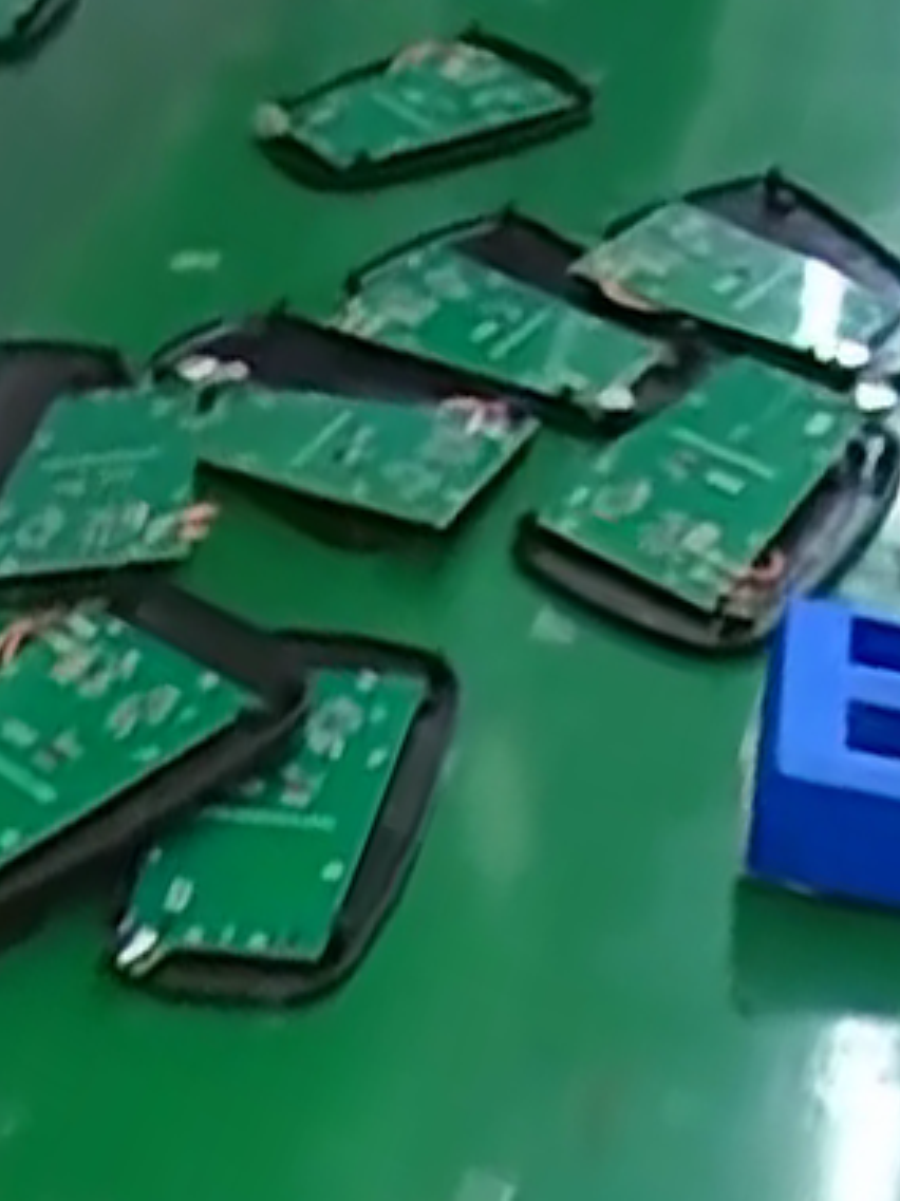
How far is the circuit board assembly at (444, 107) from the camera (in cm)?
65.5
